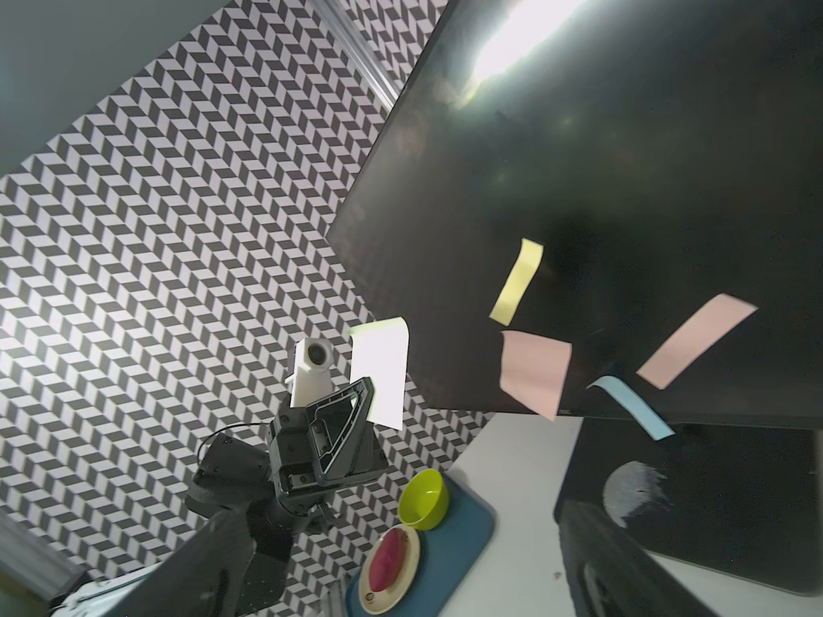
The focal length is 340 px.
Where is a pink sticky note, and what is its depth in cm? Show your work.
Pixel: (725, 311)
Edge pixels: (645, 379), (739, 299)
Span in pixels = √((739 − 645)² + (379 − 299)²) = 123 px
True span ≈ 8.1 cm
Depth = focal length × true span ÷ span in pixels = 340 × 8.1 ÷ 123 = 22.4 cm
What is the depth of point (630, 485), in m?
0.445
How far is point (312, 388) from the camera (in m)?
0.340
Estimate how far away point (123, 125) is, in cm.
59.1
